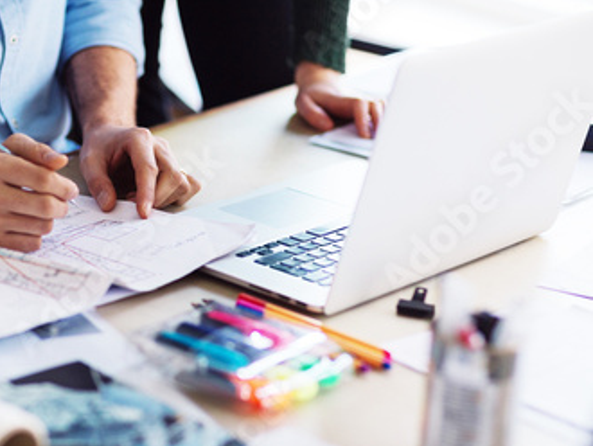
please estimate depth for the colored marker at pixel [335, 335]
1.20 m
